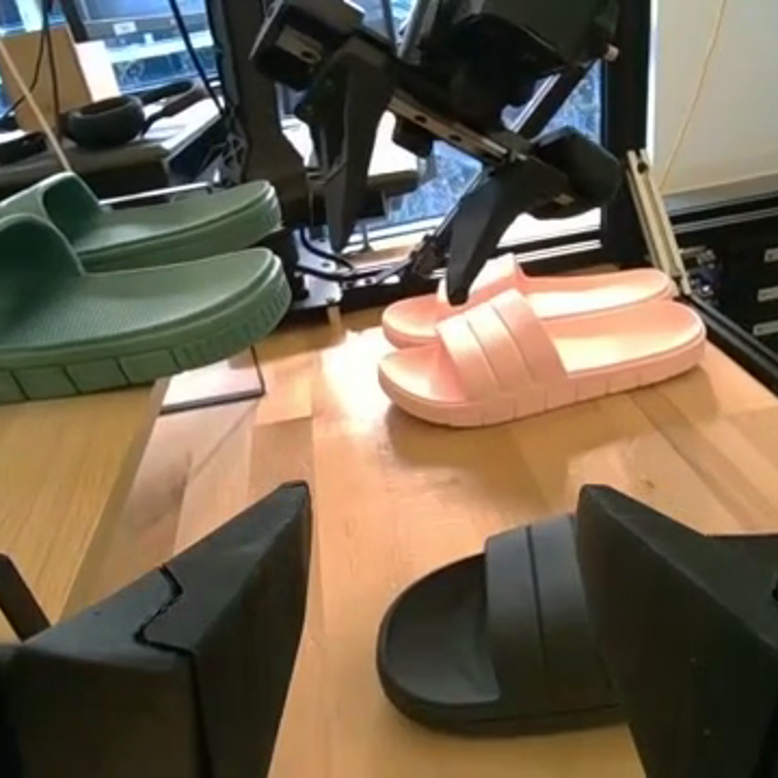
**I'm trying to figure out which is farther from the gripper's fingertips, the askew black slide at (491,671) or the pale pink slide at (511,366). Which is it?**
The pale pink slide

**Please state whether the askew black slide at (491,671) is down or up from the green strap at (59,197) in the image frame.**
Down

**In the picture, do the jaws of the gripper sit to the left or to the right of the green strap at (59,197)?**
Right

